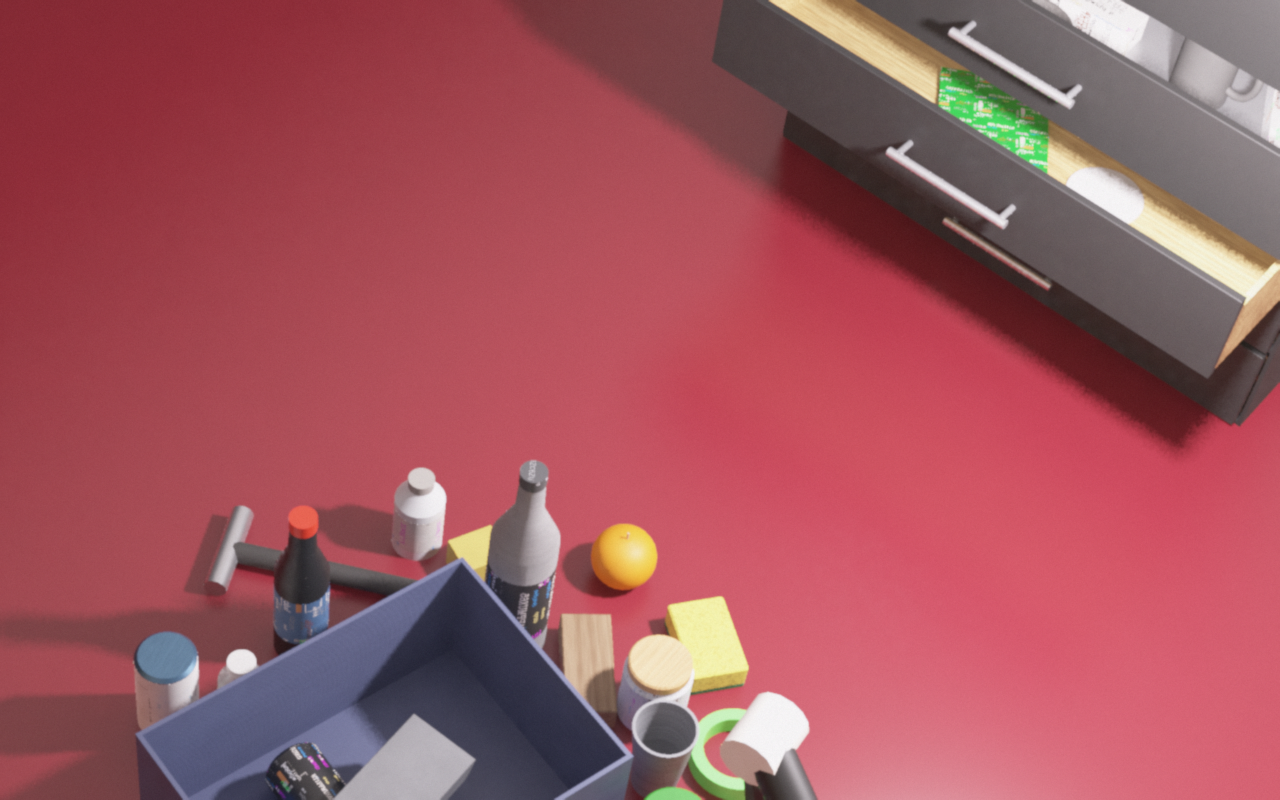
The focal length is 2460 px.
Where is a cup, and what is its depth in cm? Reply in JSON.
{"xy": [661, 745], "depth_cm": 267.5}
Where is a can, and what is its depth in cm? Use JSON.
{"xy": [164, 676], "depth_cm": 255.2}
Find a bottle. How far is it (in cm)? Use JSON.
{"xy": [525, 553], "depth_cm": 261.1}
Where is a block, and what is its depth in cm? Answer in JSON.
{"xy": [589, 660], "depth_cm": 273.4}
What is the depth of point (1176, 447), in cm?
308.5
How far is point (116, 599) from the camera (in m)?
2.75
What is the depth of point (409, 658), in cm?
270.6
